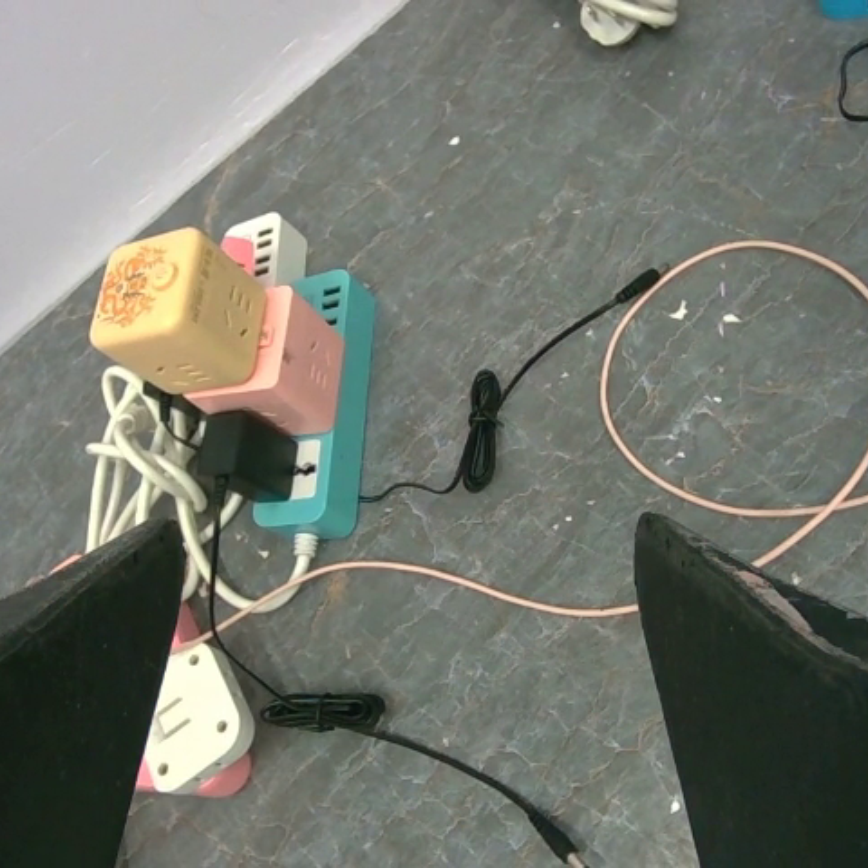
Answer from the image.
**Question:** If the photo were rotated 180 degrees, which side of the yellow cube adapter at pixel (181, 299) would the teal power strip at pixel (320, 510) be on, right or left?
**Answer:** left

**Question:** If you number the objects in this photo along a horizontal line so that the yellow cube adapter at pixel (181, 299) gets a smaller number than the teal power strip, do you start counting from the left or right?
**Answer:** left

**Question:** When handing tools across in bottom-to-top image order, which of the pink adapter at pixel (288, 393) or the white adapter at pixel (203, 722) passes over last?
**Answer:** the pink adapter

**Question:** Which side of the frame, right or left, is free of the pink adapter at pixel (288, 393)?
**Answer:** right

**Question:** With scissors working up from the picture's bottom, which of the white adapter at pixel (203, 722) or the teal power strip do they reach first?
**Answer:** the white adapter

